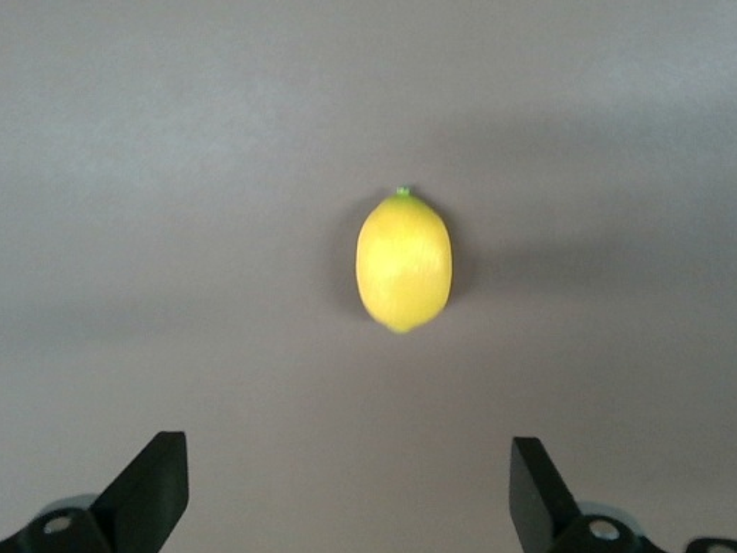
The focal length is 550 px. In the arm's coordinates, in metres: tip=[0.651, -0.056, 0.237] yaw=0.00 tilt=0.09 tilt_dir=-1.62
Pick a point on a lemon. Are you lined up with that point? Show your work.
Lemon: pixel (403, 263)
Going straight down, the gripper lands at: (369, 302)
Offset right in the image ≈ 0.021 m
Offset up in the image ≈ 0.026 m
Image right, in the arm's axes = (cos(yaw), sin(yaw)) = (cos(0.00), sin(0.00)) = (1.000, 0.000)
Image up, in the arm's axes = (-sin(yaw), cos(yaw)) = (0.000, 1.000)
Move = offset right × image right + offset up × image up = 0.021 × (1.000, 0.000) + 0.026 × (0.000, 1.000) = (0.021, 0.026) m
Goal = tip + move = (0.651, -0.056) + (0.021, 0.026) = (0.672, -0.030) m
Length of the move = √(0.021² + 0.026²) = 0.033 m
Lined up (within 0.02 m)? 0.033 ≥ 0.02, so no
